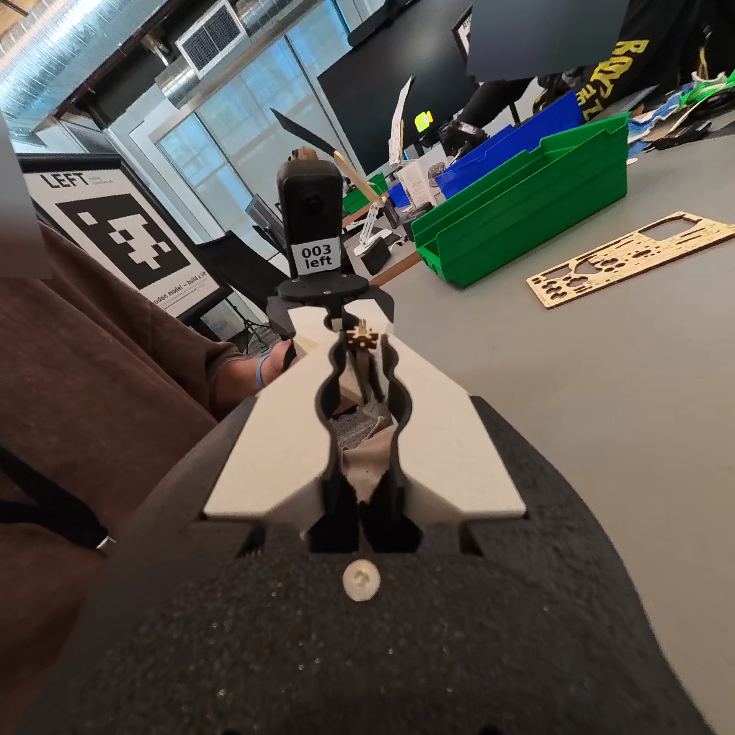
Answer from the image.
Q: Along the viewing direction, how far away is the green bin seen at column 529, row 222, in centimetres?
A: About 46.1 cm from the camera.
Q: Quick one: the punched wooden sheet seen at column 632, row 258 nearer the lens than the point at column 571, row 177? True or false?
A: True.
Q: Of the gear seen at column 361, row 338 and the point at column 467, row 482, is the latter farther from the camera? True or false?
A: False.
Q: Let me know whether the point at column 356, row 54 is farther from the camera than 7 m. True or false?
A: False.
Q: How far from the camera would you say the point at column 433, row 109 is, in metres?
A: About 3.262 m.
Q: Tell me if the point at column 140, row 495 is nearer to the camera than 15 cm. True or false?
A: False.
